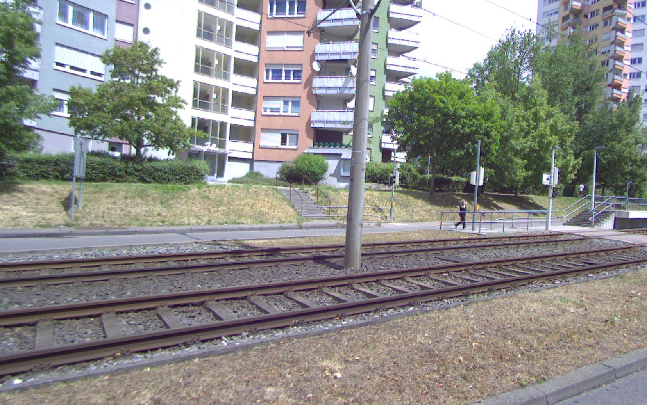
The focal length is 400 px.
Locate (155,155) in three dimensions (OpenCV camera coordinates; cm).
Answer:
(-1116, -300, 2709)

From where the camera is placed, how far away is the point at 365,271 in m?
7.64

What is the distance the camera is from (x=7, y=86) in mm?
15167

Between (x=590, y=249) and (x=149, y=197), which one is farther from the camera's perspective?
(x=149, y=197)

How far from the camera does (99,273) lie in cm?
701

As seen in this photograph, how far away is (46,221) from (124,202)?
3.23 m

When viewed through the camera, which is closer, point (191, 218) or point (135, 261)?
point (135, 261)

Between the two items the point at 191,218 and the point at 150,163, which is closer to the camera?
the point at 191,218

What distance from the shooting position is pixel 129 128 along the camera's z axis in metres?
21.9

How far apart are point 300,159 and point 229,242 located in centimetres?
2148

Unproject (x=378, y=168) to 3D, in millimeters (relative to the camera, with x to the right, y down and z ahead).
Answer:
(4986, -2929, 36195)

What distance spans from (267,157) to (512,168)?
66.6 feet

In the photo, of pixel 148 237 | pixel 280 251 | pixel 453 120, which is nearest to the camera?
pixel 280 251

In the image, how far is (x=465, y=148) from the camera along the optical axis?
91.6 feet

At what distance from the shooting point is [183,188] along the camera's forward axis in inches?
786

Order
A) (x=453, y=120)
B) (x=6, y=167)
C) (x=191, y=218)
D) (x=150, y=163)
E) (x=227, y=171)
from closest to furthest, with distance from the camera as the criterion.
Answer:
(x=191, y=218) < (x=6, y=167) < (x=150, y=163) < (x=453, y=120) < (x=227, y=171)

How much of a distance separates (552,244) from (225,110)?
2828cm

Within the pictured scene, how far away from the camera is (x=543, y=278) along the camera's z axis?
7434 millimetres

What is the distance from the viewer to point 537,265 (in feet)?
32.3

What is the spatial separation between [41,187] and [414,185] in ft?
93.3

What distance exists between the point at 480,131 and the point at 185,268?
25.5 meters

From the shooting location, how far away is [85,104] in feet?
78.2

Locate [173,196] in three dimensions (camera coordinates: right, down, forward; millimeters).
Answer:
(-7037, -253, 19119)
